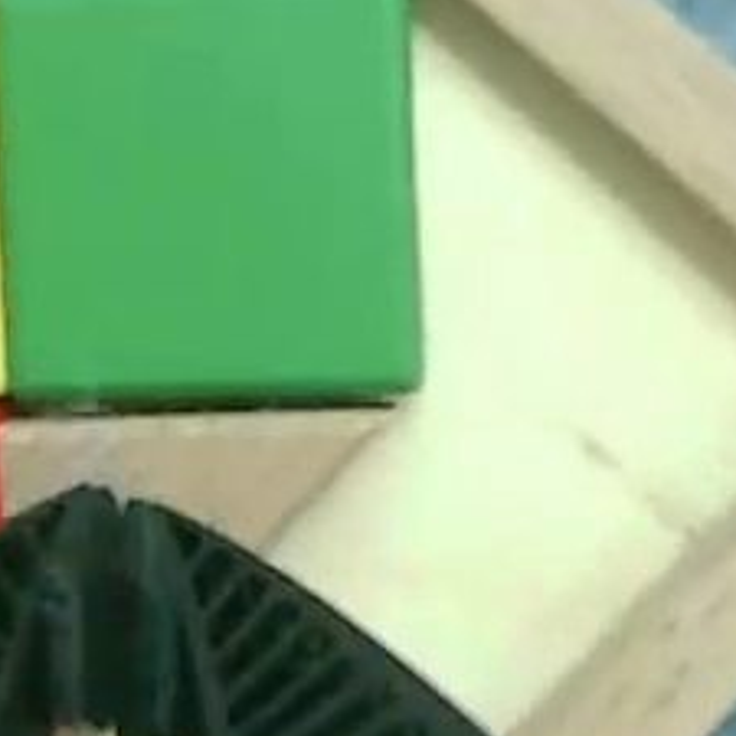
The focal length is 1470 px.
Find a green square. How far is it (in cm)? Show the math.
Location: (201, 132)
Edge pixels: (0, 197), (412, 178)
Span in pixels = √((412 − 0)² + (197 − 178)²) = 412 px
Real span ≈ 3.6 cm
Depth = focal length × real span ÷ span in pixels = 1470 × 3.6 ÷ 412 = 12.8 cm
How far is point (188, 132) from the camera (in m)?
0.13
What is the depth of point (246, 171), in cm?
12.5
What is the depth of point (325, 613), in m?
0.11
